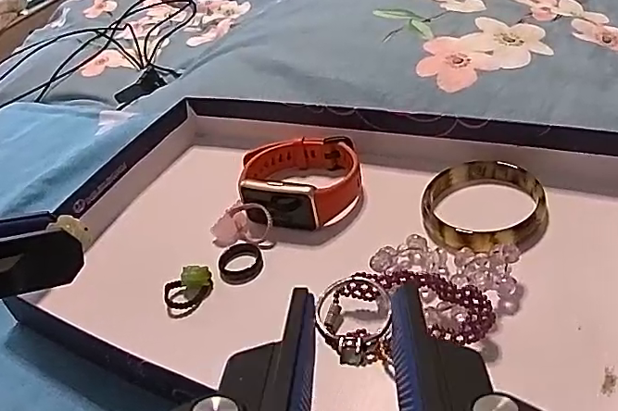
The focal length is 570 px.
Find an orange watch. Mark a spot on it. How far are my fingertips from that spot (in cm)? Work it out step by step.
Where the fingertips would meet: pixel (354, 322), depth ≈ 12.9 cm
Orange watch: pixel (302, 207), depth ≈ 28.1 cm
Forward = object depth - fingertip depth = 28.1 - 12.9 = 15.2 cm
Right of the fingertips ≈ -2.4 cm
Down from the fingertips ≈ -1.6 cm
Total distance = sqrt(forward^2 + right^2 + down^2) = sqrt(15.2^2 + (-2.4)^2 + (-1.6)^2) = 15.5 cm
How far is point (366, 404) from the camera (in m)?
0.202
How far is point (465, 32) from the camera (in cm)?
57.5
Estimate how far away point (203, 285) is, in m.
0.264
